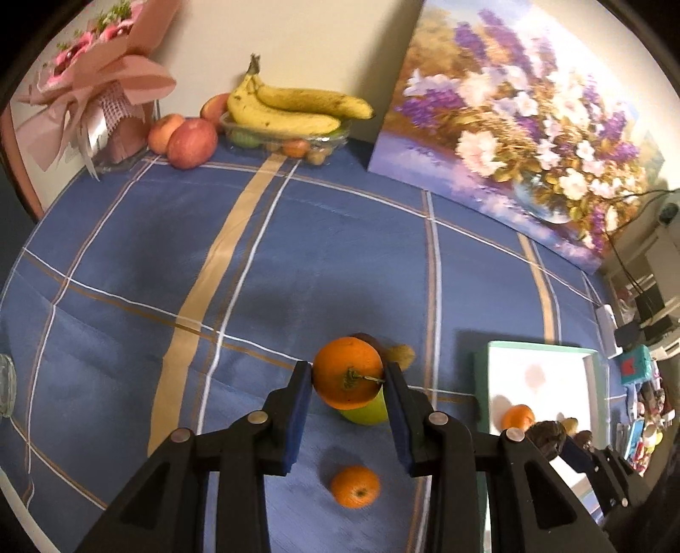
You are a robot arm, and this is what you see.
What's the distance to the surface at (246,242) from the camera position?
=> about 0.250 metres
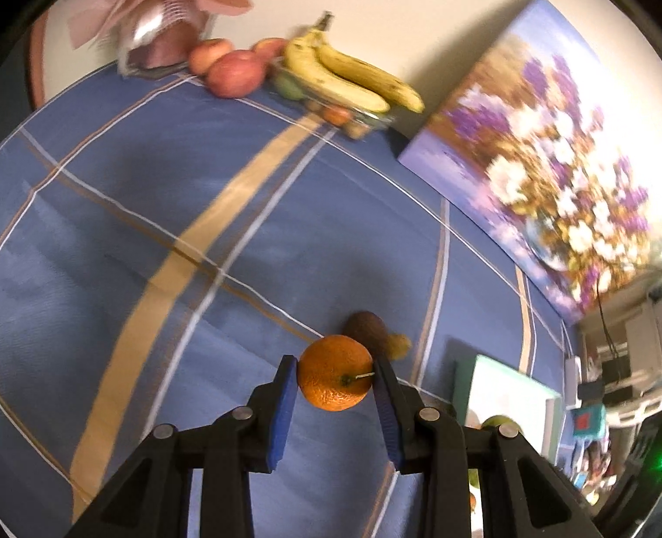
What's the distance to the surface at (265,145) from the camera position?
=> about 0.270 metres
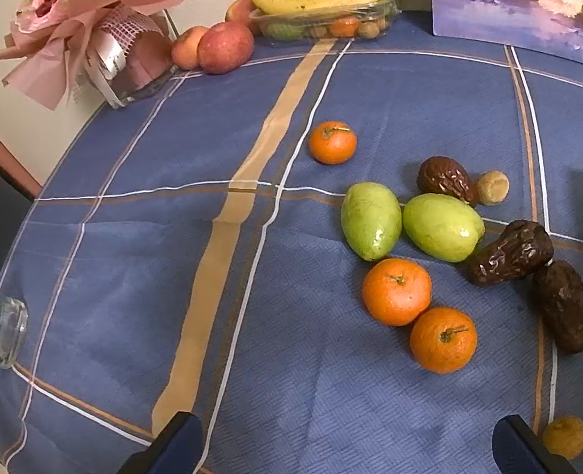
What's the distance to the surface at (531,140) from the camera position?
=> about 0.235 metres
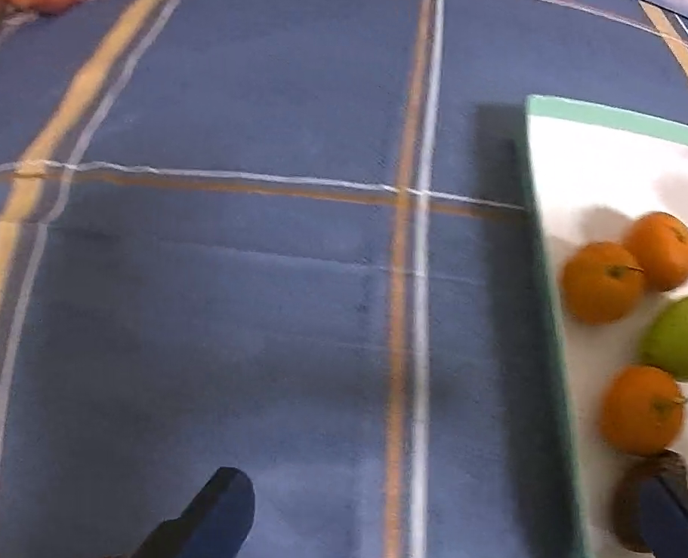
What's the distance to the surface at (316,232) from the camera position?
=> about 0.205 metres
